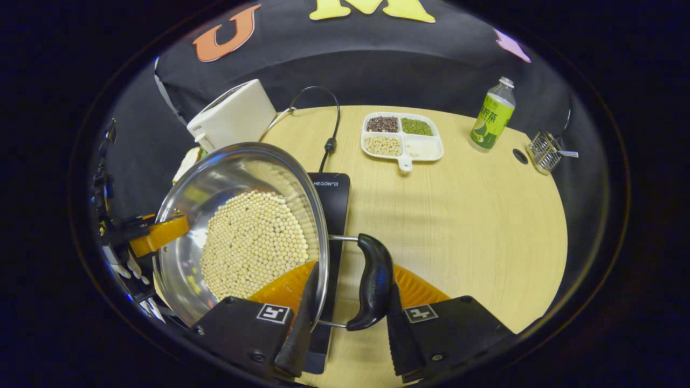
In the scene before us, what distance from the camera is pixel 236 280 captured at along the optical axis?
167 mm

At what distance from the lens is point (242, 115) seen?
30.8 centimetres

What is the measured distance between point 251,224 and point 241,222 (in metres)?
0.017

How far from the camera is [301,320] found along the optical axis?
0.067 m

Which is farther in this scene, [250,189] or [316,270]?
[250,189]

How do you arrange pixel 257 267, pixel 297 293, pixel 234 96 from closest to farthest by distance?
pixel 297 293, pixel 257 267, pixel 234 96

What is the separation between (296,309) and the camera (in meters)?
0.076

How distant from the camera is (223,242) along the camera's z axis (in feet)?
0.631

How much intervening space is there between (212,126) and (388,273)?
0.411m

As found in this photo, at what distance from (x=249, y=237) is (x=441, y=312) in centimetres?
20.5

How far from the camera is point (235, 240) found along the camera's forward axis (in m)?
0.191

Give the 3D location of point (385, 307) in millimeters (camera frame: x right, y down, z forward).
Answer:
(27, 68, 92)

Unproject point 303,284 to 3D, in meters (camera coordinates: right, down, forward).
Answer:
(-0.025, 0.054, 0.103)

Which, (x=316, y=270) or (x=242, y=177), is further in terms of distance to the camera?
(x=242, y=177)

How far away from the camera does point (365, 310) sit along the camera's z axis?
3.70 inches

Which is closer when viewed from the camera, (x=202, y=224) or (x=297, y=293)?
(x=297, y=293)

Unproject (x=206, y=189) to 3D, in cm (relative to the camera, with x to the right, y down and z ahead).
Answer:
(-19.3, -3.5, 19.8)

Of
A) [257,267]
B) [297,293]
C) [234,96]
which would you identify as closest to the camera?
[297,293]

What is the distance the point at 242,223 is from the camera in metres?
0.199

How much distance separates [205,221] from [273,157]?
0.159 meters

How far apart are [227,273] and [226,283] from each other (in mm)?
16

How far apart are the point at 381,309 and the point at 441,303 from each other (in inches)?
1.50

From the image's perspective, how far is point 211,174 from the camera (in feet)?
0.617
